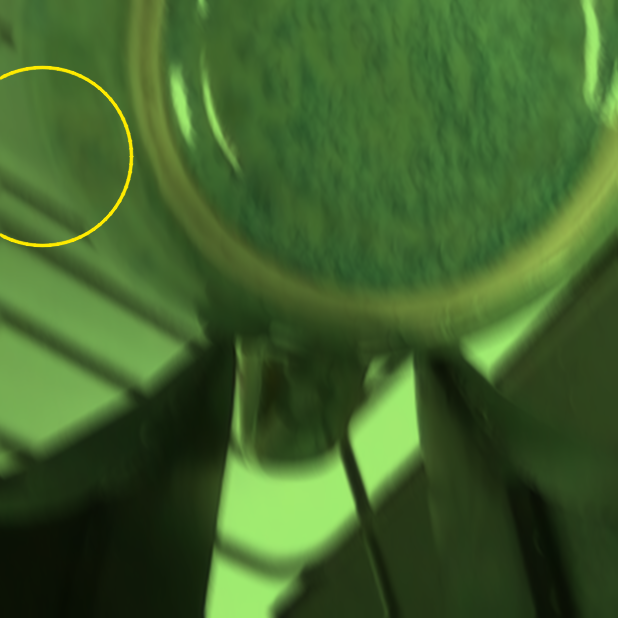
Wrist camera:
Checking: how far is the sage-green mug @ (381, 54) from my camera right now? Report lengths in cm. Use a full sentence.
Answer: From where the picture was taken, the sage-green mug @ (381, 54) is about 9.0 centimetres away.
